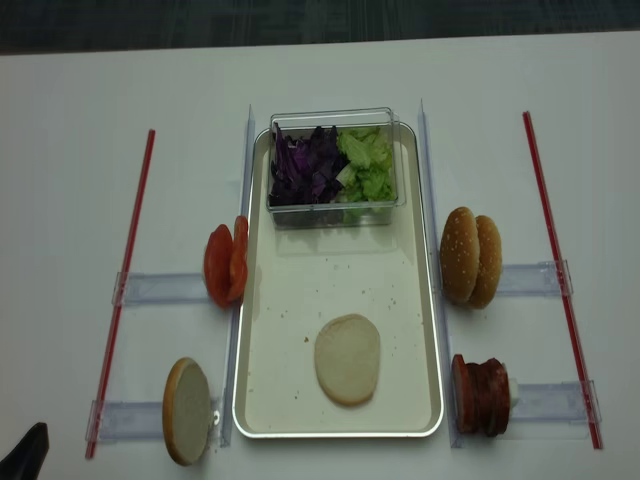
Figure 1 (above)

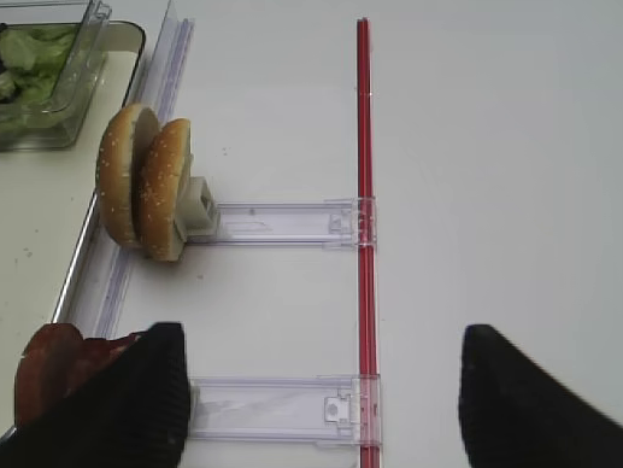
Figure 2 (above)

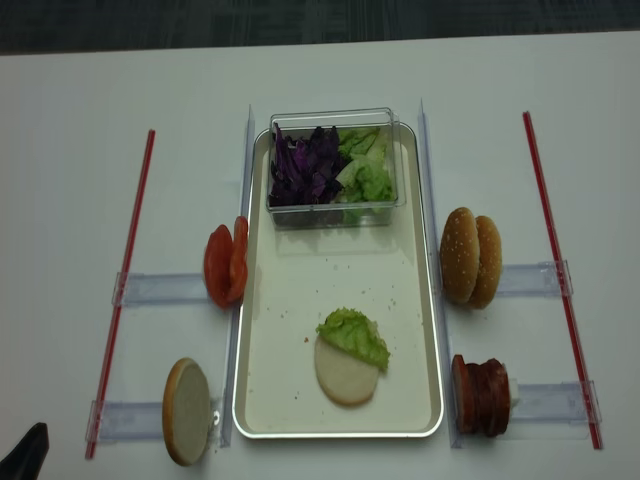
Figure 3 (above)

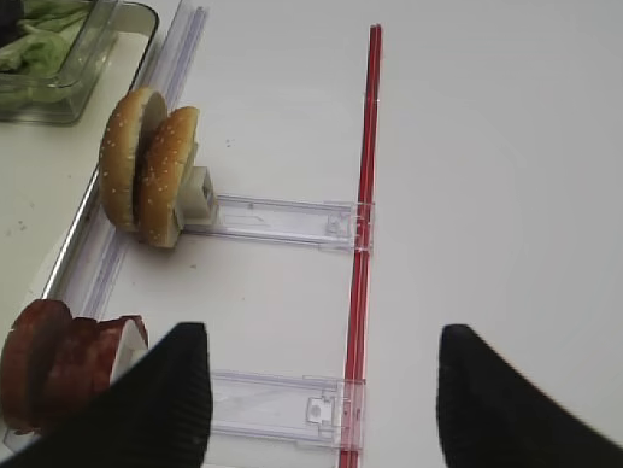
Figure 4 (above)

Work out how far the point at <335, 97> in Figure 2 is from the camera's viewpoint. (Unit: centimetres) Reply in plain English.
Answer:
The camera is separated from the point at <335, 97> in Figure 2 by 48.0 cm.
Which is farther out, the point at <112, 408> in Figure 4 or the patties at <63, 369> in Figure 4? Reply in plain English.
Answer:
Looking at the point at <112, 408> in Figure 4 and the patties at <63, 369> in Figure 4, the one further back is the patties at <63, 369> in Figure 4.
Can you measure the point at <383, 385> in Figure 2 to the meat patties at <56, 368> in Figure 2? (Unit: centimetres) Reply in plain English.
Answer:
The 3D distance between the point at <383, 385> in Figure 2 and the meat patties at <56, 368> in Figure 2 comes to 17.5 cm.
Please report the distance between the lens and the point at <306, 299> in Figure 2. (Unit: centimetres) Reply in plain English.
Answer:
Looking through the camera, the point at <306, 299> in Figure 2 is about 37.7 cm away.
